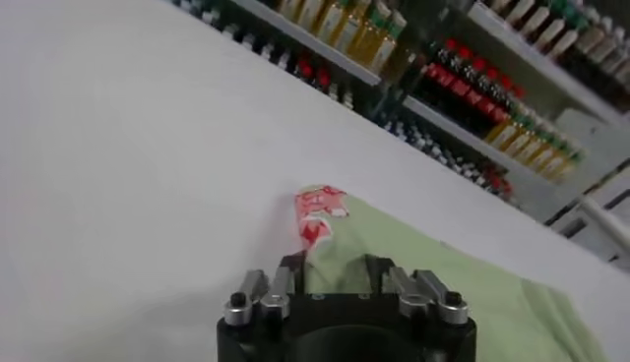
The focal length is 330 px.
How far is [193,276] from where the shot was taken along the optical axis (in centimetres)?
19.3

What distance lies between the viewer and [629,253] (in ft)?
3.621

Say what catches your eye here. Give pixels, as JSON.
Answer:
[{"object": "red-and-white tag", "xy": [317, 212]}]

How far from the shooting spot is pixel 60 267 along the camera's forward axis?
15.9 centimetres

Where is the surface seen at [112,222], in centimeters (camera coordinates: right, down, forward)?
(-11.8, 2.1, 18.8)

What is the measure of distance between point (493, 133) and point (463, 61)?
1.124 ft

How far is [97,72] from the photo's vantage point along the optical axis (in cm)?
26.9

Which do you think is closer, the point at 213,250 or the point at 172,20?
the point at 213,250

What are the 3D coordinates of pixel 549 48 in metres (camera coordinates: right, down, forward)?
(0.868, -0.509, 1.189)

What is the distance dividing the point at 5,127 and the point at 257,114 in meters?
0.210

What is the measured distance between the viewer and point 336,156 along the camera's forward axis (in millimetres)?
387

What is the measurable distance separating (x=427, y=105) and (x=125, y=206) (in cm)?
122.2

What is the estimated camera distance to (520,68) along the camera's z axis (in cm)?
147.9

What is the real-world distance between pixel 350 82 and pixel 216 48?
1076 mm

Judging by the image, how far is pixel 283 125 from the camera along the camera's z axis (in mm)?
372

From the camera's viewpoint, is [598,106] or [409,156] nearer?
[409,156]

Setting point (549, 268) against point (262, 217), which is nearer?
point (262, 217)

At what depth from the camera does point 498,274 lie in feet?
1.223
